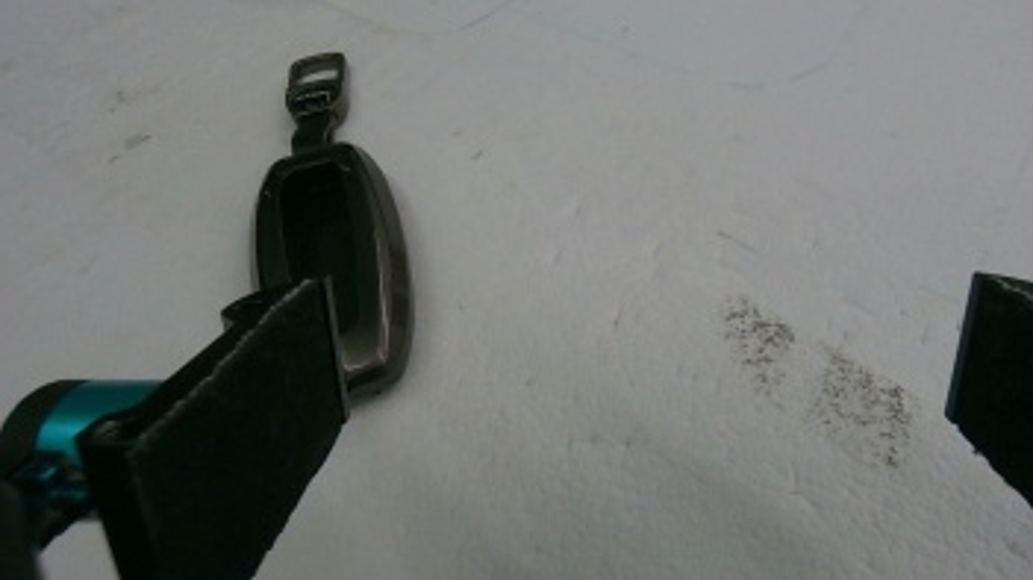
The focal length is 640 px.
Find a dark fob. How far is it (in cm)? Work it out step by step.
Pixel: (339, 254)
Opposite edges: (254, 248), (394, 213)
Apparent size = sqrt((394 - 254)^2 + (248 - 213)^2) = 144 px
Real size ≈ 3.7 cm
Distance = focal length * real size / apparent size = 640 * 3.7 / 144 = 16.4 cm
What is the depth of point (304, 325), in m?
0.082
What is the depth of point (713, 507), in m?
0.137
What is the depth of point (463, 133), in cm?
21.9
